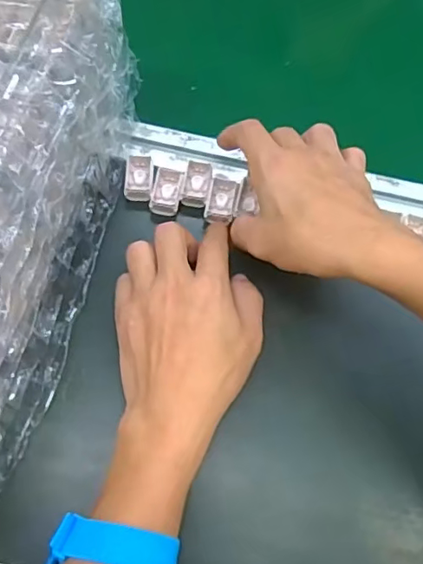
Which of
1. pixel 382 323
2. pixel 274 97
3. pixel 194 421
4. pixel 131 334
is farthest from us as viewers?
pixel 274 97

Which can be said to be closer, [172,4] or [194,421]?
[194,421]

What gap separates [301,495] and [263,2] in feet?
3.153

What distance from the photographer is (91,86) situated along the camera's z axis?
33.4 centimetres

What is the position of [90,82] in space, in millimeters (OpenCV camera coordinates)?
(-76, -125, 333)

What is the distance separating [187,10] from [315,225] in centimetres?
88.7

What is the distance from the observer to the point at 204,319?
0.331 m

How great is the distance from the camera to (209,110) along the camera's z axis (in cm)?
116.8

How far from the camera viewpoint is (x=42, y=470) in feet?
1.151

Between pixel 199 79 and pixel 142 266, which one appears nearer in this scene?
pixel 142 266

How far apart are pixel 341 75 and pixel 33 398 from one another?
969 mm

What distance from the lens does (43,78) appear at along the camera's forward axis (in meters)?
0.311

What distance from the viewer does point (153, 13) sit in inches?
41.08

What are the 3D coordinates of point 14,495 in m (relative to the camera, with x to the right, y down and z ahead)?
(-0.125, 0.136, 0.340)

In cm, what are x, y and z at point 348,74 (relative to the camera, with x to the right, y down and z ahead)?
(27.6, -41.9, 109.1)

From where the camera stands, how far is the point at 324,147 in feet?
1.222

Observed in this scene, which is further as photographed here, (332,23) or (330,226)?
(332,23)

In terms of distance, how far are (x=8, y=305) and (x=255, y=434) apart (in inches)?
7.05

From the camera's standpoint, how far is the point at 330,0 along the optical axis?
3.319 feet

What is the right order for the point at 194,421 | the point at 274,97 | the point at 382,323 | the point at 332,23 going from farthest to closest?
the point at 274,97, the point at 332,23, the point at 382,323, the point at 194,421

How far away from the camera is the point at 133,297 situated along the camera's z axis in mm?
359

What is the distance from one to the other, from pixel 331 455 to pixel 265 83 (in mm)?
938

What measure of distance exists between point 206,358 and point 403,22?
93.7 cm
